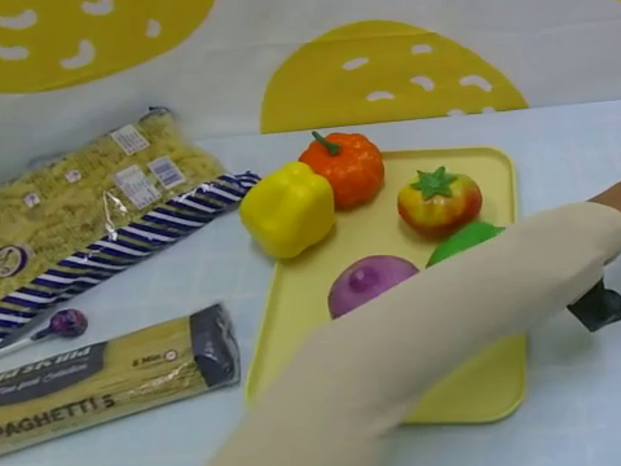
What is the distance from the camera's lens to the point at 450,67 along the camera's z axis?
23.66 inches

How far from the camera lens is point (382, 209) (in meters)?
0.590

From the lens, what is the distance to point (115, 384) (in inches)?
20.12

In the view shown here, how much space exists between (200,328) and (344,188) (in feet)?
0.601

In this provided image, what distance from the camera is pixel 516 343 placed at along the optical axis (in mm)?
447

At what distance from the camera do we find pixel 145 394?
512mm

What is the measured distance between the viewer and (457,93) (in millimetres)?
626

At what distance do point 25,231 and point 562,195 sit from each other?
50.2cm

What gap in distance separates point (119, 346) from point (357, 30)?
1.245 ft

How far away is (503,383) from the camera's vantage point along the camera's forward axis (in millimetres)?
438

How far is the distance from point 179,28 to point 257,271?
275 mm

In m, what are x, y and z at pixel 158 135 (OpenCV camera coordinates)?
(-0.149, -0.112, 0.670)

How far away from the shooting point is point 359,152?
0.571m

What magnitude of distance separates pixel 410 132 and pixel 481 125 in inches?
3.23

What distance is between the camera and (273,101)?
0.683m

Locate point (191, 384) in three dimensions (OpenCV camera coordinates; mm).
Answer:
(-88, 132, 511)

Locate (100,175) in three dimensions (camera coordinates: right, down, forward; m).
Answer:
(-0.194, -0.063, 0.648)
